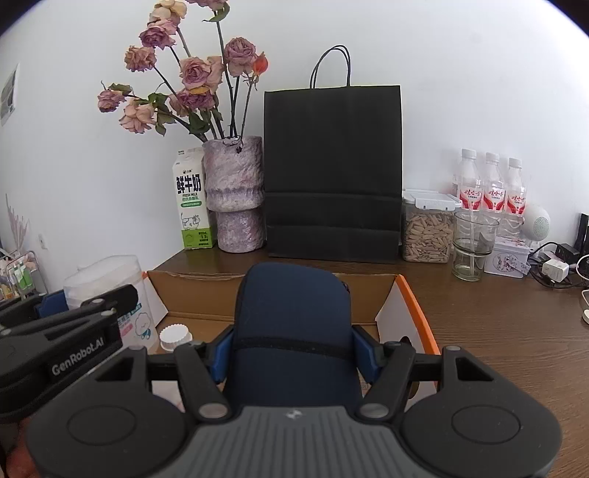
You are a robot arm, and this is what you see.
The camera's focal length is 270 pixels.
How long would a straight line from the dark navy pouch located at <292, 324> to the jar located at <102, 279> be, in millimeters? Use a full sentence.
The actual distance between the dark navy pouch located at <292, 324> and the jar located at <102, 279> is close to 132 millimeters.
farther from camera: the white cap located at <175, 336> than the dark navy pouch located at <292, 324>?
yes
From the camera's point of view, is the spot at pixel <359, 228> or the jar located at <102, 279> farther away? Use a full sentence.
For the jar located at <102, 279> versus the spot at pixel <359, 228>, the deeper object is the spot at pixel <359, 228>.
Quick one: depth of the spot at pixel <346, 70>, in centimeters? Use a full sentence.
The spot at pixel <346, 70> has a depth from the camera of 45.6 centimeters.
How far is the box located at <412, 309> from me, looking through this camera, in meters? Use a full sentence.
The box located at <412, 309> has a depth from the camera of 0.240 meters.
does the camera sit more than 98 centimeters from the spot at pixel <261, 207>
no
